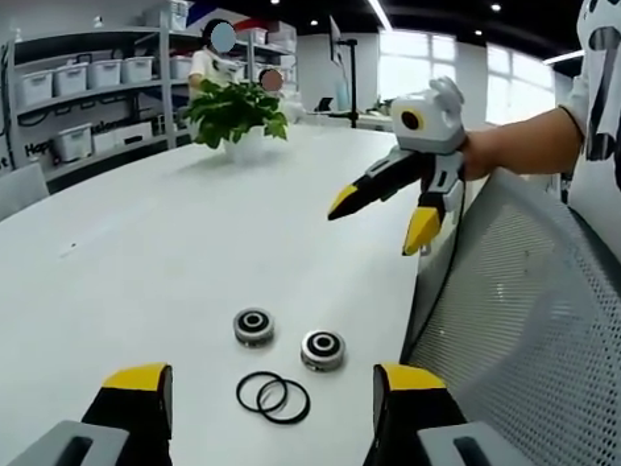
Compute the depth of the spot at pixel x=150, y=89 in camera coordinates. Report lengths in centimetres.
212.8 cm
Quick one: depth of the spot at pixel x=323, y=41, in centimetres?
441.9 cm
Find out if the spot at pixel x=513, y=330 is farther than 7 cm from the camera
yes
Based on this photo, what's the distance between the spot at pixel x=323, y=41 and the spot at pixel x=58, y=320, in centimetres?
565.5 cm
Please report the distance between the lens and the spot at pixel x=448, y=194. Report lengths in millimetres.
240 mm
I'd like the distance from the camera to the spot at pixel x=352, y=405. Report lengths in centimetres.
20.5 cm
